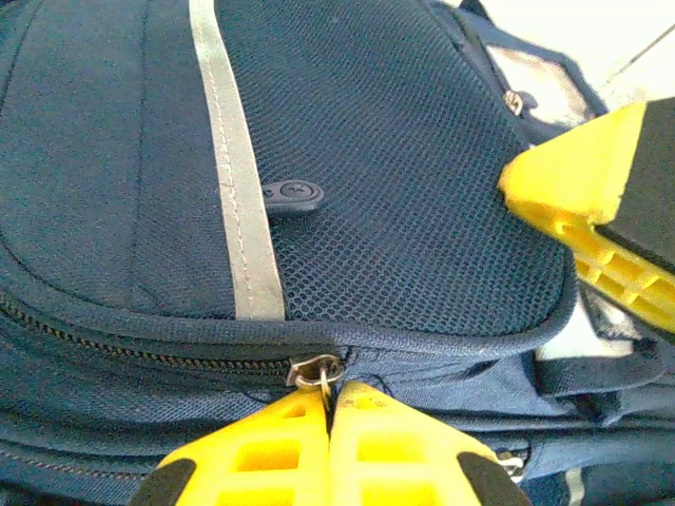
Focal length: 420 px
* **which nearer point [643, 180] vs point [601, 279]:** point [643, 180]
* **viewer distance to point [620, 193]:** 4 inches
* **camera-to-point [295, 150] distance:** 5 inches
* **point [525, 376] depth estimate:** 6 inches
* **closer to camera (point [220, 351] vs point [420, 222]):** point [220, 351]
